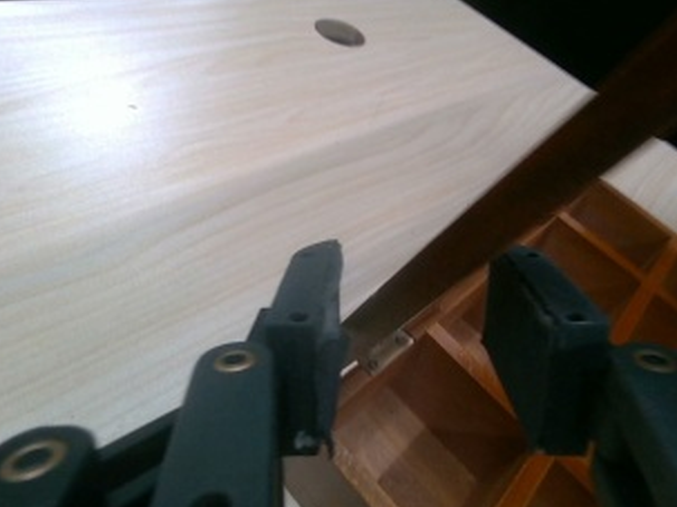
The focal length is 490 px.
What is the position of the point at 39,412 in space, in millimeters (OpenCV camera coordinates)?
(-110, 59, 185)

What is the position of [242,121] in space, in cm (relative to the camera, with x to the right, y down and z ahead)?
(-6.4, -8.8, 32.7)

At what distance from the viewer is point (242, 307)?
235mm

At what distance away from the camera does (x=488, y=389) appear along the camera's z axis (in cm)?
17.9

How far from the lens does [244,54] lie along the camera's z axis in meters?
0.38

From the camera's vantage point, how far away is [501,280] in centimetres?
9.0

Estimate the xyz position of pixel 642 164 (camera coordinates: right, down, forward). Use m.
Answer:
(0.297, -0.087, 0.454)

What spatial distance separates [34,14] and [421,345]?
34.8 centimetres

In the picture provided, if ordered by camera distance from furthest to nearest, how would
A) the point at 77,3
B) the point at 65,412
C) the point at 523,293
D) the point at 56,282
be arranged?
1. the point at 77,3
2. the point at 56,282
3. the point at 65,412
4. the point at 523,293

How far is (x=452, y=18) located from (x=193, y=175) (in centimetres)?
42.0

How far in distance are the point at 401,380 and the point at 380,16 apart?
1.387 ft

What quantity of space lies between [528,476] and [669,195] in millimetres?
382

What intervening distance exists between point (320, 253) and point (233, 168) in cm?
21.2

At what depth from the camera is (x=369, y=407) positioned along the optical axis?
21.5cm

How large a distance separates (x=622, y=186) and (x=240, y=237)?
341mm

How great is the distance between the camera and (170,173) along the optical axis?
0.28m

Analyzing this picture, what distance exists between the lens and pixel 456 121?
0.41 meters

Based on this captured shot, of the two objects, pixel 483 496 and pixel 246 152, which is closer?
pixel 483 496

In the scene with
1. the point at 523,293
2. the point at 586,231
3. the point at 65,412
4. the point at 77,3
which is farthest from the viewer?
the point at 77,3

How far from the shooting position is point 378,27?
48.6 centimetres

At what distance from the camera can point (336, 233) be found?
0.933 ft

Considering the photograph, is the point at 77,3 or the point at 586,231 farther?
the point at 77,3

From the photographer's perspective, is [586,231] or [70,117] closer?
[586,231]
